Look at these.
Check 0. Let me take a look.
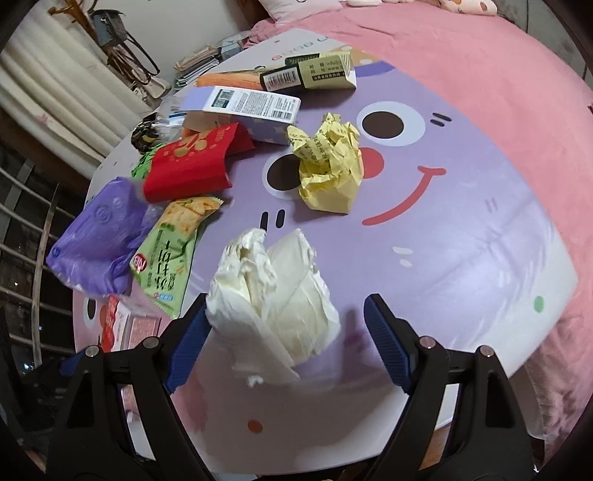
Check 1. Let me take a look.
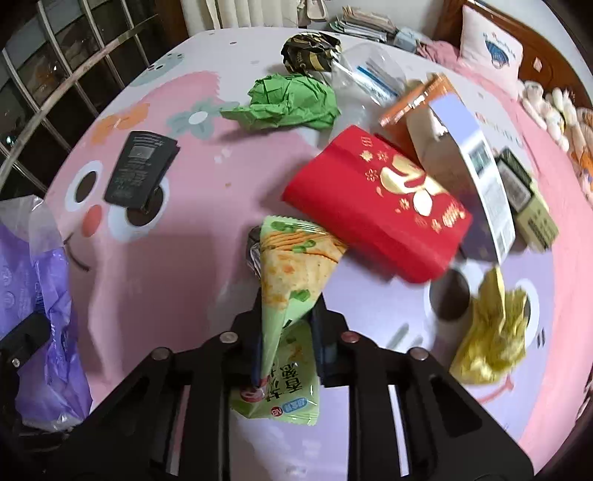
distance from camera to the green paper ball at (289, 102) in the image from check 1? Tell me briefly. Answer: Estimated at 142 millimetres.
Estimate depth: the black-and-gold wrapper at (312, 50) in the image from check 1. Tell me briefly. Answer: Depth: 166 millimetres.
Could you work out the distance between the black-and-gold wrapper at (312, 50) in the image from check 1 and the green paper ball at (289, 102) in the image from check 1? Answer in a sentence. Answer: I'd say 88 millimetres.
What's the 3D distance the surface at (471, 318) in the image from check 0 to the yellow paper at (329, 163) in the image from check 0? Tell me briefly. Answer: About 140 millimetres, straight-line.
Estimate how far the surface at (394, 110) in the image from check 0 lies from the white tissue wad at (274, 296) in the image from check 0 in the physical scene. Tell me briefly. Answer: Somewhere around 205 millimetres.
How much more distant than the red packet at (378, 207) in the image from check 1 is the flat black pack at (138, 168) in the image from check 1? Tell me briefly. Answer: Close to 54 millimetres.
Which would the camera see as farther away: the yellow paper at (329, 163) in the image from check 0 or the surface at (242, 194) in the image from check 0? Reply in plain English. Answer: The surface at (242, 194) in the image from check 0, by depth.
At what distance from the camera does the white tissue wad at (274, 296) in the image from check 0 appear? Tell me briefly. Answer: Depth: 114 millimetres.
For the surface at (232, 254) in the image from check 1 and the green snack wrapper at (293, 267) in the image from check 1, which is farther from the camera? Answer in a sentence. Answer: The surface at (232, 254) in the image from check 1 is more distant.
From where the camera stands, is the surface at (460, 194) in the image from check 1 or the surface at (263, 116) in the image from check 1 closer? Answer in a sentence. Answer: That's the surface at (460, 194) in the image from check 1.
